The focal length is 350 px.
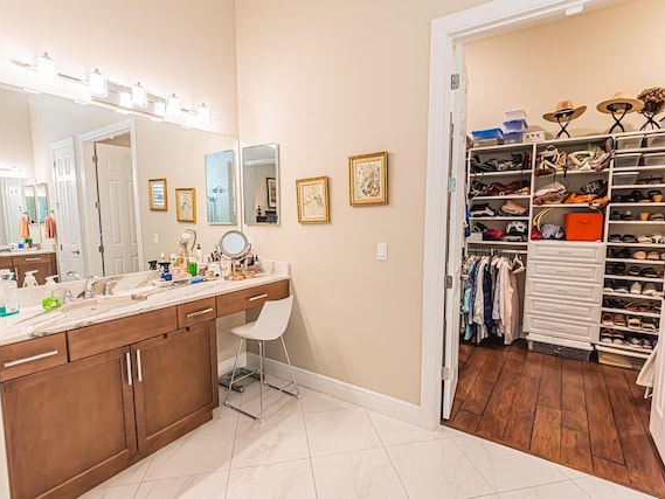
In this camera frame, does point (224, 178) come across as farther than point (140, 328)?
Yes

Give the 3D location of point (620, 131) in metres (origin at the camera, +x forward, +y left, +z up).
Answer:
(3.29, -2.74, 1.12)

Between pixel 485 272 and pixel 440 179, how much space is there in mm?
1908

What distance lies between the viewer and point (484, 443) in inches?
82.1

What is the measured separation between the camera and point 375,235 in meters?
2.34

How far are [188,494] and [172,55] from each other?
2.79m

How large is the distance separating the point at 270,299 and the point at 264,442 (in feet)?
3.23

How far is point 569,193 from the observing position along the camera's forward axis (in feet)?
11.2

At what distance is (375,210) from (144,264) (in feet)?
5.53

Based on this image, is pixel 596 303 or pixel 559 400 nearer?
pixel 559 400

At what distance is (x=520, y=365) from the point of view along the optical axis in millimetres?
3173

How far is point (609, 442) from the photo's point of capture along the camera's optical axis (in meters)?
2.07

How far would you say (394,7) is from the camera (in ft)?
6.94

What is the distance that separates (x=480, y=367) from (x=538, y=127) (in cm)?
258

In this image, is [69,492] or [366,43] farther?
[366,43]

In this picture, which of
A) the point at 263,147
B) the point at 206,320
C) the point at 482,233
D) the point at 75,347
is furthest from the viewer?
the point at 482,233

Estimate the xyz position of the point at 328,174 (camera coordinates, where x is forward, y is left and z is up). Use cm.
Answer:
(251, 2, 54)

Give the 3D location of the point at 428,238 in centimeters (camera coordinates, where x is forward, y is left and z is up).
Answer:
(210, -58, 6)

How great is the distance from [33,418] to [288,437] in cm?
129

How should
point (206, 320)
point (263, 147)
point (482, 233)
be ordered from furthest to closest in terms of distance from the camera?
1. point (482, 233)
2. point (263, 147)
3. point (206, 320)

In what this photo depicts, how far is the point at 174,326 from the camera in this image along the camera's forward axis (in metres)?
2.05

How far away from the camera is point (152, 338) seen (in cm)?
195

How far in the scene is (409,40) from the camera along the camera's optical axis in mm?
2079
